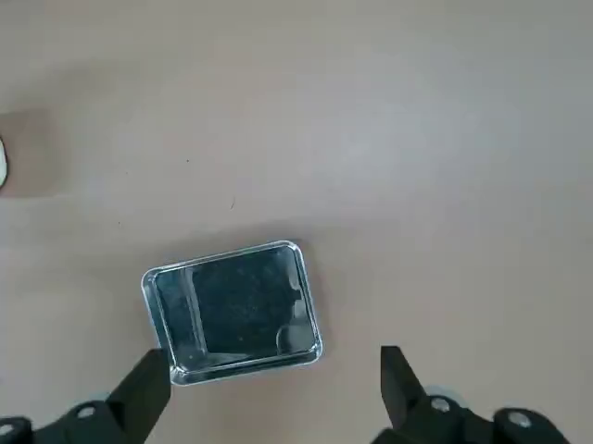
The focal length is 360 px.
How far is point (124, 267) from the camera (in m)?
0.595
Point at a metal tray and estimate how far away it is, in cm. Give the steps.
Position in the image: (233, 312)
Endpoints: (156, 332), (310, 298)
Size in the image = sqrt((310 - 156)^2 + (332 - 298)^2) = 158 px
Real size: about 26.5 cm
Distance = focal length * real size / size in the image = 360 * 26.5 / 158 = 60.4 cm
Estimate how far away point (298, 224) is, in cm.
56.6
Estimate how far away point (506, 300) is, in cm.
55.6
